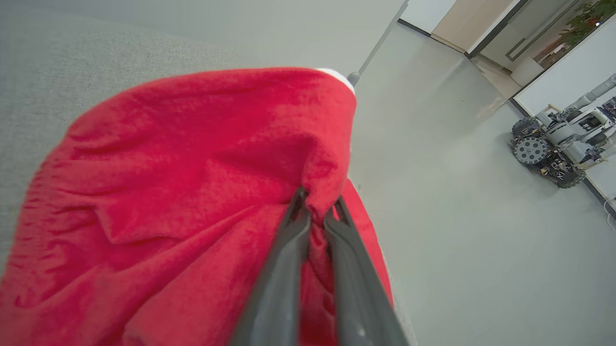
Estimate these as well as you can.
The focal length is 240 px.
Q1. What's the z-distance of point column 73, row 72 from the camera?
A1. around 7.8 inches

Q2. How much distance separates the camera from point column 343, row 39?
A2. around 26.5 inches

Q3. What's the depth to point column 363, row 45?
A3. around 28.1 inches

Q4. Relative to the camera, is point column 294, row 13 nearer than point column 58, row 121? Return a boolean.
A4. false

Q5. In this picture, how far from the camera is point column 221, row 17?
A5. around 20.5 inches

